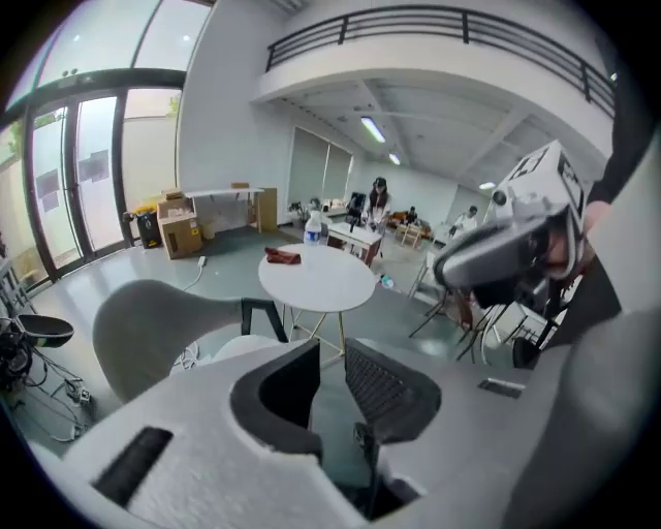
The camera's distance to the spot at pixel (348, 241) comes out to 1.8 metres.
Of the two, the spot at pixel (263, 196) and the spot at pixel (406, 279), the one nearest the camera is the spot at pixel (406, 279).
Measured from the camera, the spot at pixel (279, 163) is 3.0 metres away.
From the viewpoint of this photo, the spot at pixel (460, 194) is 4.2 metres away.
